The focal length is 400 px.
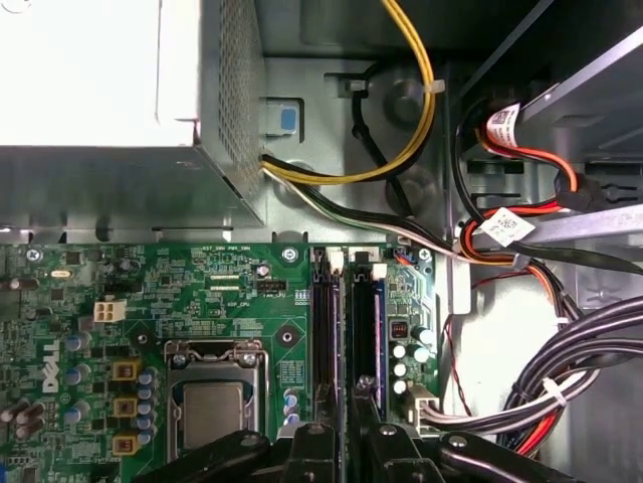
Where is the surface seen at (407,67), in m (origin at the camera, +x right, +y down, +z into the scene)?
(0.051, -0.105, 0.233)

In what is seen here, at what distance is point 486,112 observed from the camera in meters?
0.17

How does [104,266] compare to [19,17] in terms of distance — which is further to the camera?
[104,266]

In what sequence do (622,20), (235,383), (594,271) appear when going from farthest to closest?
1. (235,383)
2. (594,271)
3. (622,20)

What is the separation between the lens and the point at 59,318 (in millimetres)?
205

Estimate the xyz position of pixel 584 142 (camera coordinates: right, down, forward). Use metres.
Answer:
(0.129, -0.051, 0.192)

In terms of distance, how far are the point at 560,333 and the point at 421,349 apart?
0.212 feet

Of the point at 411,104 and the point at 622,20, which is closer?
the point at 622,20

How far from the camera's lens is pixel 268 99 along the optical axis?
0.752ft

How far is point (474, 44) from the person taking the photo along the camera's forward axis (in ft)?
0.70

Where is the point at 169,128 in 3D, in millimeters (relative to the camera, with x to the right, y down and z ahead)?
(-27, -21, 72)

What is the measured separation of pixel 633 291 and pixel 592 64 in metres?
0.10

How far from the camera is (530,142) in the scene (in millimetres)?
189

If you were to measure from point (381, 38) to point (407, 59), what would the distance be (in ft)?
0.09

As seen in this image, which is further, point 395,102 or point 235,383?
point 395,102

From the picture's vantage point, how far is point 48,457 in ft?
0.66

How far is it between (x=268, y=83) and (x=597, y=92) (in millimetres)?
161

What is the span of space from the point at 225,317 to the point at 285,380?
46 mm

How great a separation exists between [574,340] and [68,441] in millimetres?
245

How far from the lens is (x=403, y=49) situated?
0.22m

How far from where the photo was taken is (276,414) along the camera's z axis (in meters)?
0.21

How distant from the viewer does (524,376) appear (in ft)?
0.57

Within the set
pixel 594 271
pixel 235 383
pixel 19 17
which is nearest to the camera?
pixel 19 17
